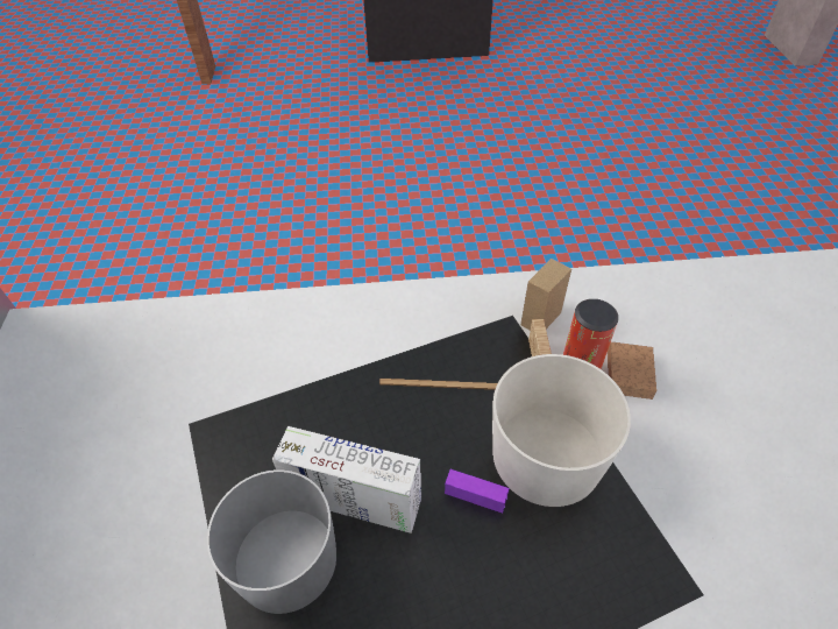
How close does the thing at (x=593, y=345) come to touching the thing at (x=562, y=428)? 3 centimetres.
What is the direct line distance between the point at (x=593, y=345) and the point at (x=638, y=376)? 11 centimetres.
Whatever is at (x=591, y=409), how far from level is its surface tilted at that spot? 85°.
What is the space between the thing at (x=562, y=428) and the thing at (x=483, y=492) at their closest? 1 centimetre.
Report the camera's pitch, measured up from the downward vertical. 41°.
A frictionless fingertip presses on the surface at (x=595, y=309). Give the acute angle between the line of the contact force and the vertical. 0°.
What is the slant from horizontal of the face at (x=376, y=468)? 0°.
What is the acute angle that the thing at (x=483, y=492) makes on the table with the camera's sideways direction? 20°.
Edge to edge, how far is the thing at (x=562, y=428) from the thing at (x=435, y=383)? 3 centimetres.
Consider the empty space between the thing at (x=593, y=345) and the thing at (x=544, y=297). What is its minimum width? 6 centimetres.
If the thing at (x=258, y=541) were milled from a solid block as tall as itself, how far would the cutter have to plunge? 9 centimetres.
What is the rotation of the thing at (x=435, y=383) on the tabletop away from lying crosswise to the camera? 4°.
